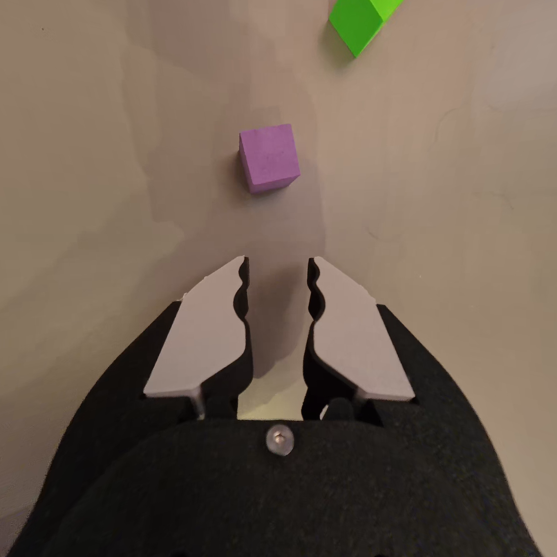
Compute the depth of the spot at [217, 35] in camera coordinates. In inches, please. 4.8 inches or so.
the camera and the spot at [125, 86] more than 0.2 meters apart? No.
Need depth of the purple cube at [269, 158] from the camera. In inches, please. 4.6 inches.
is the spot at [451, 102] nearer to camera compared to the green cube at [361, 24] No.
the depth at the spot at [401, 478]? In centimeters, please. Depth: 4.4 centimeters.
